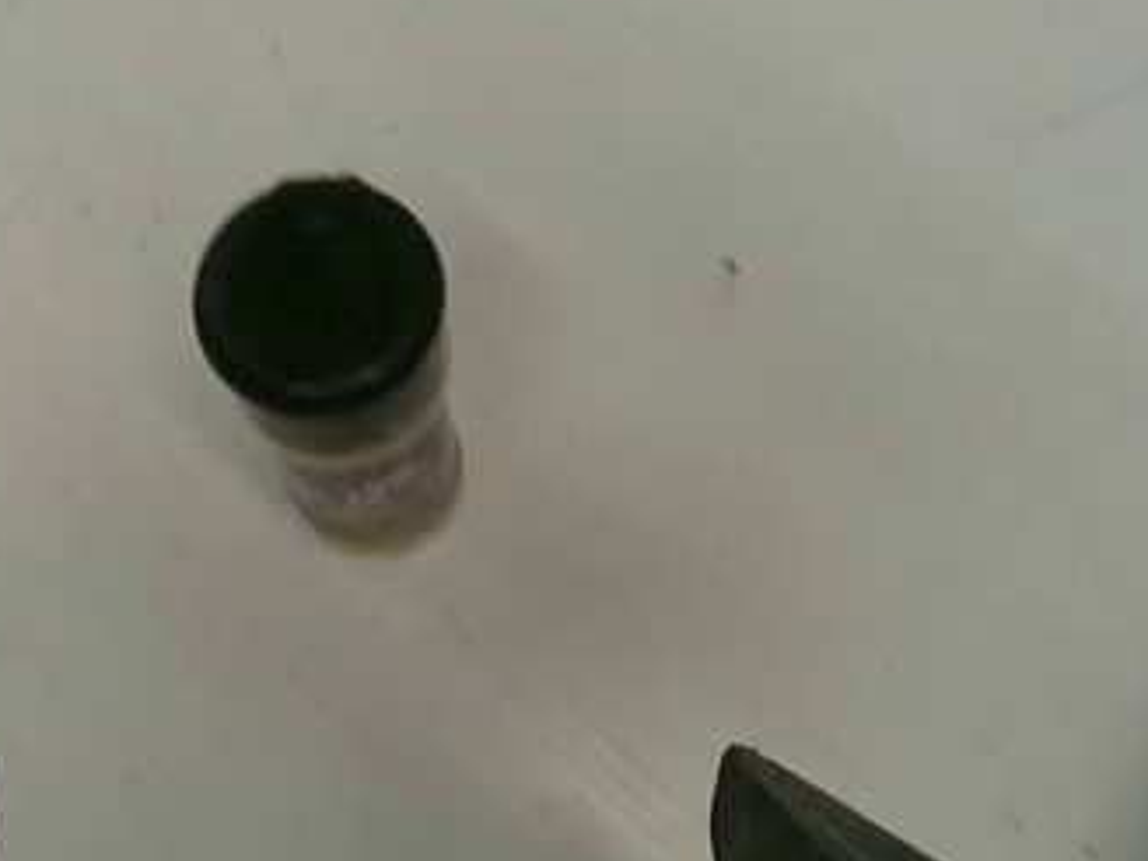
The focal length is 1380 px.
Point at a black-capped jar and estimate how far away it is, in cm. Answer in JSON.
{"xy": [323, 281], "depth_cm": 21.4}
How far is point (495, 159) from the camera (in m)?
0.328
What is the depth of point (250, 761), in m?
0.306
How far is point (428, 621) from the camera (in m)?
0.309
